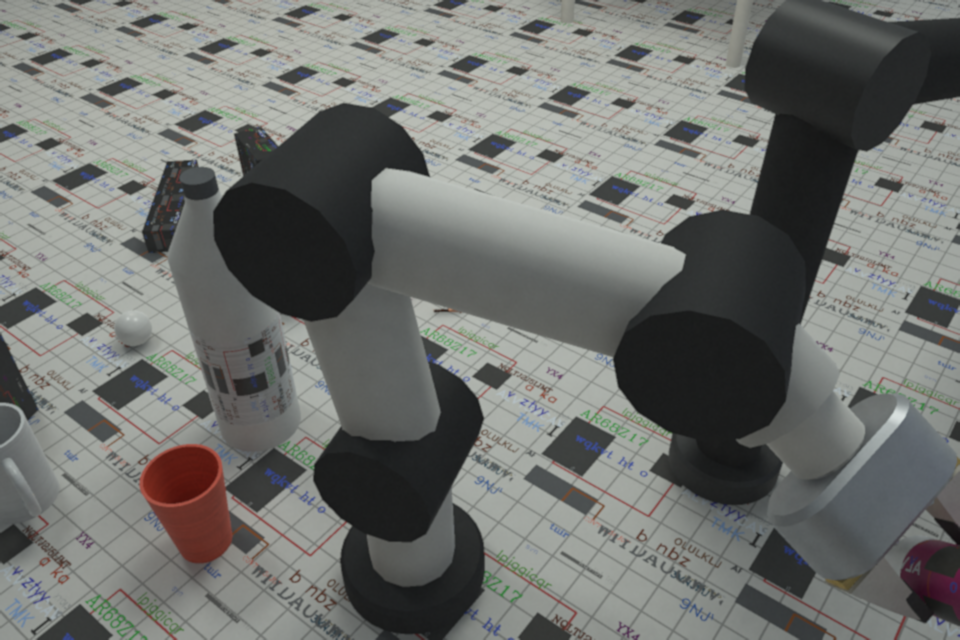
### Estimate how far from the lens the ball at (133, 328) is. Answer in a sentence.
Looking through the camera, the ball at (133, 328) is about 101cm away.

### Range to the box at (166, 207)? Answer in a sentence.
The estimated depth of the box at (166, 207) from the camera is 121cm.

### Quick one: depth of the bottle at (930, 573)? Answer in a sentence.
As far as I can tell, the bottle at (930, 573) is 53cm from the camera.

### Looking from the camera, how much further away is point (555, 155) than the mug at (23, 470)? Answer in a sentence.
Point (555, 155) is more remote from the camera than the mug at (23, 470) by 57cm.

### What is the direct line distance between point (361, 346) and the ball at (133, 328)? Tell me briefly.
Point (361, 346) and the ball at (133, 328) are 55cm apart.

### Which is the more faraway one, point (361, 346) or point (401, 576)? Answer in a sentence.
Ranking point (361, 346) and point (401, 576) by depth, the farther comes out as point (401, 576).

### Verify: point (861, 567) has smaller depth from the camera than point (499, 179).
yes

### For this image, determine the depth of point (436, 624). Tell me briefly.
The range from the camera to point (436, 624) is 74cm.

